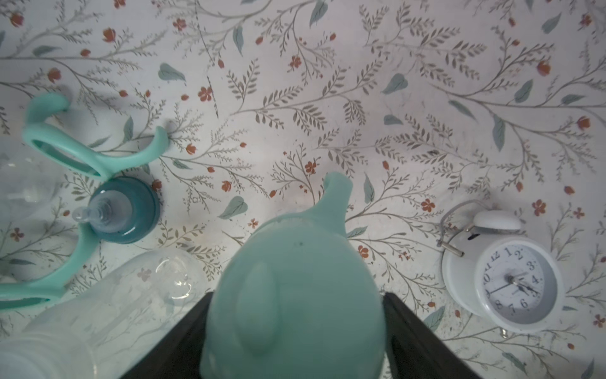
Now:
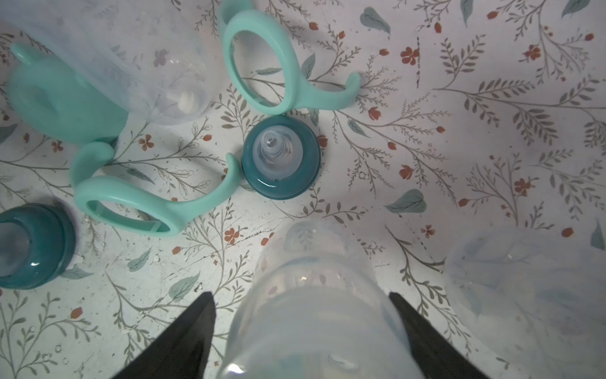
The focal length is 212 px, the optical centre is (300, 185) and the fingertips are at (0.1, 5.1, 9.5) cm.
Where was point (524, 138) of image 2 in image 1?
[304, 131]
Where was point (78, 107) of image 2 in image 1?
out of view
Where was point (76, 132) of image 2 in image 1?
out of view
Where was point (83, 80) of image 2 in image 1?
out of view
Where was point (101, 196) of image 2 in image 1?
out of view
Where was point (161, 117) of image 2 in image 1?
[21, 211]
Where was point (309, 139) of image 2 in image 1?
[137, 190]
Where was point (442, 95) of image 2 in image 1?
[237, 117]
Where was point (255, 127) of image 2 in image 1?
[92, 196]
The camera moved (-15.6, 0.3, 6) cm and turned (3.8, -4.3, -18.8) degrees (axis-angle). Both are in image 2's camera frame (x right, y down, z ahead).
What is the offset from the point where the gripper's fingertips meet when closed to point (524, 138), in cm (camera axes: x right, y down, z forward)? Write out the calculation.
Match in image 1: (304, 131)
Lens distortion: small
Without the rotation = (304, 131) rotated by (-3.8, 4.3, 18.8) degrees = (334, 152)
Parallax in x = 334 - 524 = -190 px
Pixels from centre = 334 - 300 = 34 px
Depth = (focal length * move right - pixels from centre * move ahead) / parallax = (212 * (-15.6) - 34 * 6) / (-190) = (-3307.2 - 204) / (-190) = -3511.2 / (-190) = 18.5 cm
Right of the camera ≈ 19.6 cm
Down from the camera ≈ -3.8 cm
Offset = (right, down, depth) - fingertips = (19.6, -3.8, 18.5) - (0.1, 5.1, 9.5) = (19.5, -8.9, 9.0) cm
Would closing now pinch that exact spot? no
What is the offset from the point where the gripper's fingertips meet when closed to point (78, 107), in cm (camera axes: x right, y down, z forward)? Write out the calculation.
Match in image 1: out of view, so can't triangulate
Estimated depth ≈ 16.6 cm
Right of the camera ≈ -17.5 cm
Down from the camera ≈ -5.7 cm
Offset = (right, down, depth) - fingertips = (-17.5, -5.7, 16.6) - (0.1, 5.1, 9.5) = (-17.6, -10.8, 7.1) cm
Would closing now pinch that exact spot? no
